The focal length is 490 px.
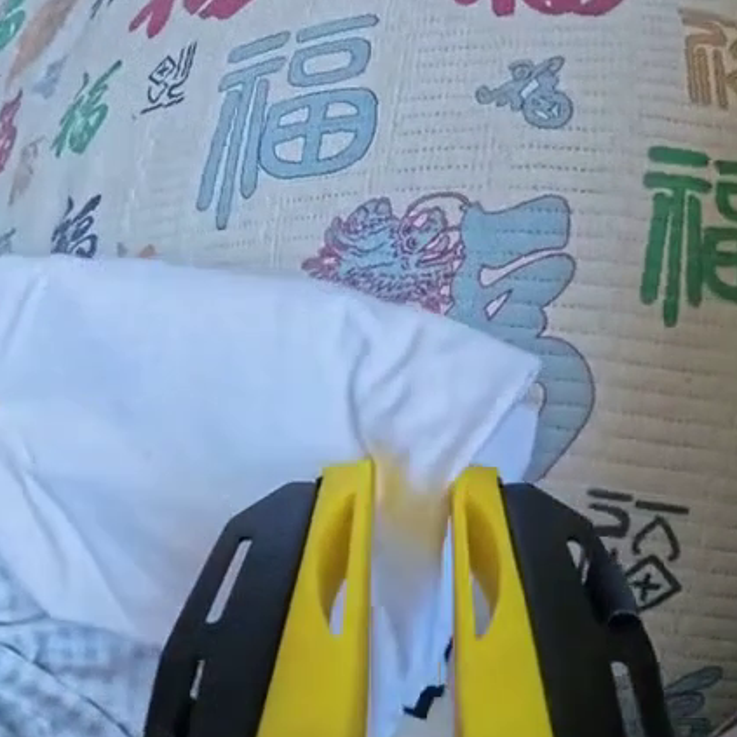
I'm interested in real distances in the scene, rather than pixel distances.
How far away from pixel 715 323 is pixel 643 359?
38mm

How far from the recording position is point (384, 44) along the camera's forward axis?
266 millimetres

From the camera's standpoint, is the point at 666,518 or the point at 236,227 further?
the point at 236,227

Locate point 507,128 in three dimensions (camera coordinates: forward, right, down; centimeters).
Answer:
(23.1, 6.7, -12.4)

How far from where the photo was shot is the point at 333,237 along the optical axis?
263 millimetres

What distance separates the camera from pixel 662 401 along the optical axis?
7.47 inches

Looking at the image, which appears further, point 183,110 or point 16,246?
point 16,246

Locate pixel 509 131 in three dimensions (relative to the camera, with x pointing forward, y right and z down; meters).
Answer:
(0.231, 0.067, -0.122)

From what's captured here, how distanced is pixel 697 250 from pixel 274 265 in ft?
0.696

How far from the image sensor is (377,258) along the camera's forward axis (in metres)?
0.251

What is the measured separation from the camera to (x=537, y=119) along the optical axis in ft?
0.741

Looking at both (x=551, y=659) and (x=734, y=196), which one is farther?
(x=734, y=196)

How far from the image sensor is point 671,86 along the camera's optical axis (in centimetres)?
20.1

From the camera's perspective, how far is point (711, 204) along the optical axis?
0.620 ft

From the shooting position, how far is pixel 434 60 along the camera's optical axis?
252 mm

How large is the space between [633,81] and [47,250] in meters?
0.451

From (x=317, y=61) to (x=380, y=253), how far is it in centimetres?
14.4

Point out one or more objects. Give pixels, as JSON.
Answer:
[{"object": "white t-shirt", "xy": [222, 417]}]
